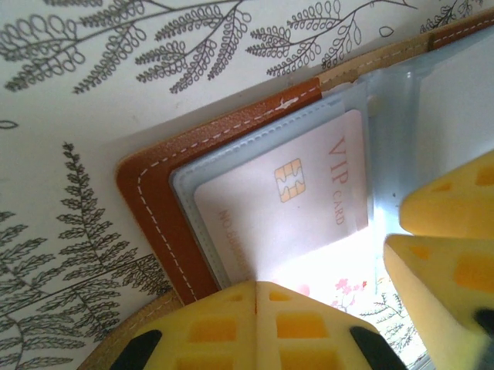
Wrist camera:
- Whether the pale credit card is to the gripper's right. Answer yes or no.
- yes
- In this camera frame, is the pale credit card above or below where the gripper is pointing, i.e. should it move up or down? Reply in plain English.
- I'd say up.
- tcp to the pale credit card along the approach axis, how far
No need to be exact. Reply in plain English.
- Approximately 1 centimetre.
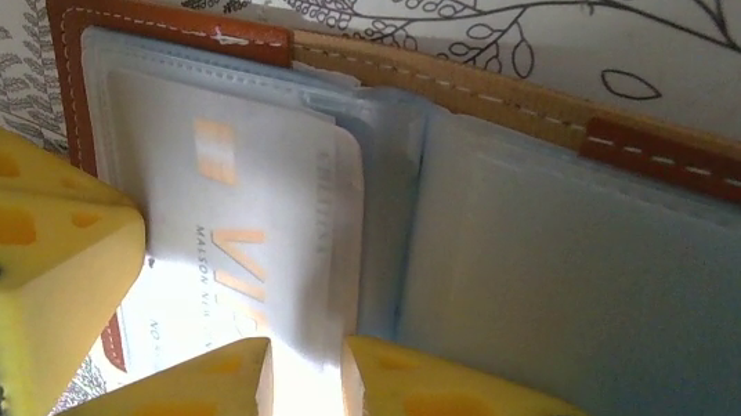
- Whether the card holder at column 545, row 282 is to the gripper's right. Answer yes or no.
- yes
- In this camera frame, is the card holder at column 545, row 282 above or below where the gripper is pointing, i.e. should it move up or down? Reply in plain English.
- I'd say up.
